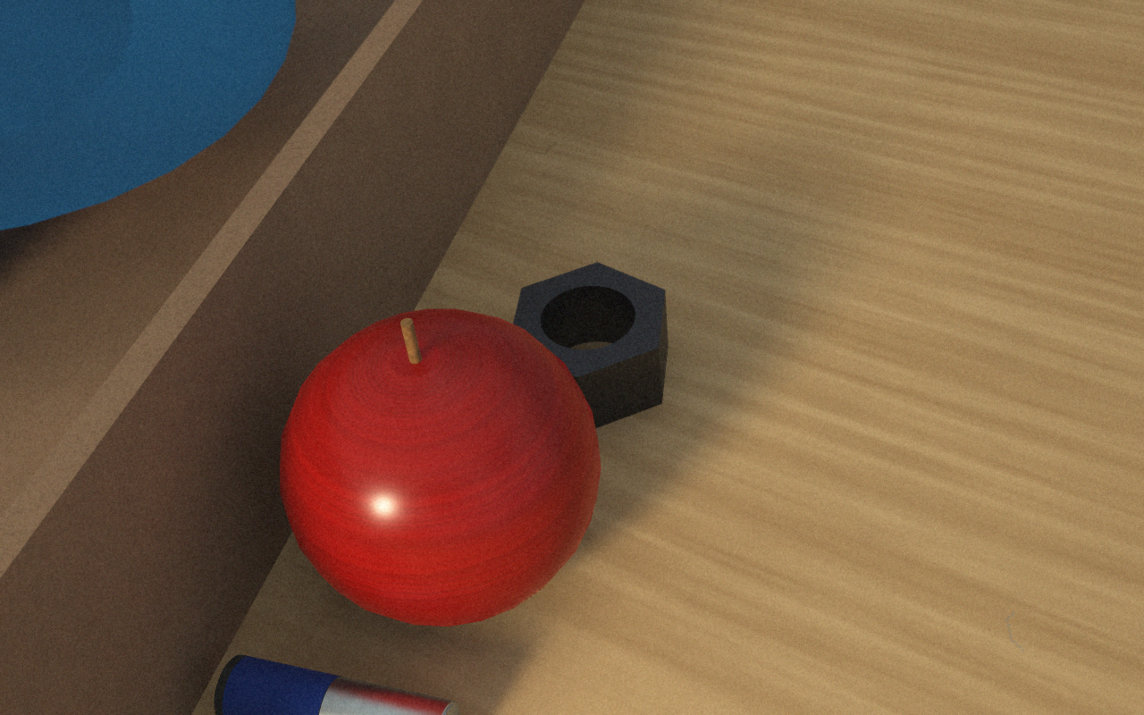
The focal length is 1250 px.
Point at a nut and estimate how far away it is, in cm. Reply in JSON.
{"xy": [602, 318], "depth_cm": 33.9}
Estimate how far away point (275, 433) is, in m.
0.292
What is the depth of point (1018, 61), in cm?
42.8
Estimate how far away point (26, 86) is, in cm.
38.2
